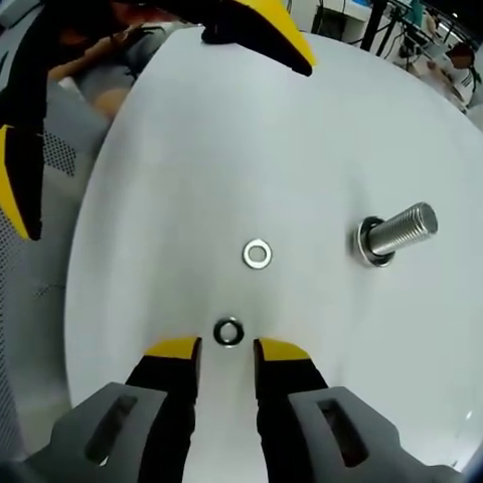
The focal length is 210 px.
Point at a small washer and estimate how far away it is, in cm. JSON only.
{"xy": [257, 244], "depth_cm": 14.0}
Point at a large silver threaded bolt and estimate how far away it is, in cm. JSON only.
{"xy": [379, 238], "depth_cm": 10.4}
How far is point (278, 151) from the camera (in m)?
0.154
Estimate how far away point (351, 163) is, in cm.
14.8
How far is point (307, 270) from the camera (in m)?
0.133
